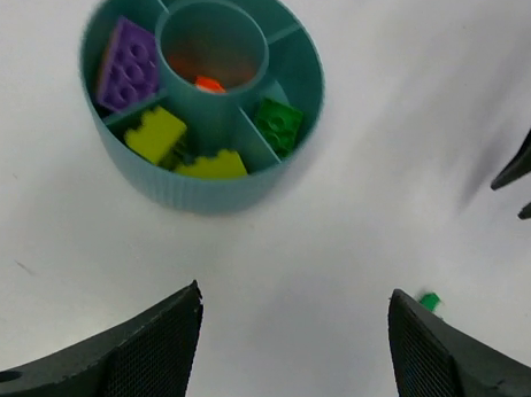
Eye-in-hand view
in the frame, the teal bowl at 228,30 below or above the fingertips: above
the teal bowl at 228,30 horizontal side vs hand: left
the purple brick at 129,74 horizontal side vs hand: left
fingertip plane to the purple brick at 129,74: 18.6 cm
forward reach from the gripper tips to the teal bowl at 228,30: 19.9 cm
